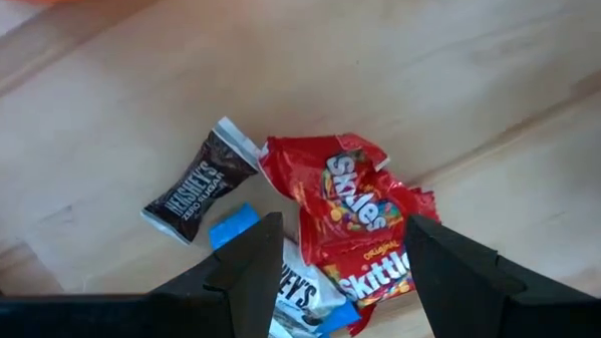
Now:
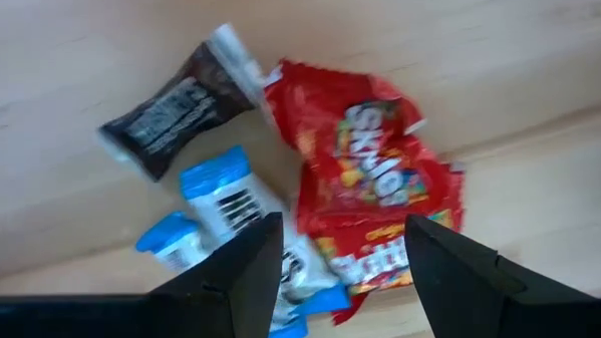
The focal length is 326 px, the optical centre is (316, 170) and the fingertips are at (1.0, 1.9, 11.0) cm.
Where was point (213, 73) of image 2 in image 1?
[221, 153]
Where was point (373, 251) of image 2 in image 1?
[371, 268]
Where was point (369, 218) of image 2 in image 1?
[361, 242]
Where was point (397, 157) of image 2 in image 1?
[371, 192]
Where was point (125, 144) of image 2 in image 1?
[162, 218]
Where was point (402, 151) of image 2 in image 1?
[374, 186]
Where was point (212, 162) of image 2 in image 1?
[231, 219]
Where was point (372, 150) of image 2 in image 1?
[352, 189]
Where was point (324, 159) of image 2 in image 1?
[315, 203]
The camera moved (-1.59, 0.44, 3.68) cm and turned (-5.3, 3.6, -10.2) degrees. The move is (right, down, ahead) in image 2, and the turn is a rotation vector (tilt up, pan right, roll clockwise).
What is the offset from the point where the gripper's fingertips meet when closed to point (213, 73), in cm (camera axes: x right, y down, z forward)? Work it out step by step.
Match in image 1: (221, 153)
Lens distortion: small
Corrected for the turn = (221, 153) rotated by (5.3, -3.6, 10.2) degrees = (205, 103)
Parallax in y = 103 - 73 = 30 px
Pixels from centre = 103 - 170 = -67 px
Depth = (focal length * move down - pixels from centre * move ahead) / parallax = (326 * 0.44 - (-67) * 3.68) / 30 = (143.44 - (-246.56)) / 30 = 390 / 30 = 13.0 cm
Right of the camera = (x - centre x) * depth / focal length = (213 - 316) * 13.0 / 326 = -4.1 cm
Down from the camera = (y - centre y) * depth / focal length = (73 - 170) * 13.0 / 326 = -3.9 cm
Offset = (right, down, depth) - fingertips = (-4.1, -3.9, 13.0) - (1.0, 1.9, 11.0) = (-5.1, -5.8, 2.0) cm
Between the fingers? no
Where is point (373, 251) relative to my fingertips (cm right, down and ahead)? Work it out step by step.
Match in image 1: (371, 268)
Lens distortion: small
Corrected for the turn = (371, 268) rotated by (5.3, -3.6, 10.2) degrees = (334, 242)
Parallax in x = 334 - 373 = -39 px
Pixels from centre = 334 - 316 = 18 px
Depth = (focal length * move right - pixels from centre * move ahead) / parallax = (326 * (-1.59) - 18 * 3.68) / (-39) = (-518.34 - 66.24) / (-39) = -584.58 / (-39) = 15.0 cm
Right of the camera = (x - centre x) * depth / focal length = (373 - 316) * 15.0 / 326 = 2.6 cm
Down from the camera = (y - centre y) * depth / focal length = (251 - 170) * 15.0 / 326 = 3.7 cm
Offset = (right, down, depth) - fingertips = (2.6, 3.7, 15.0) - (1.0, 1.9, 11.0) = (1.6, 1.8, 4.0) cm
Between the fingers? no
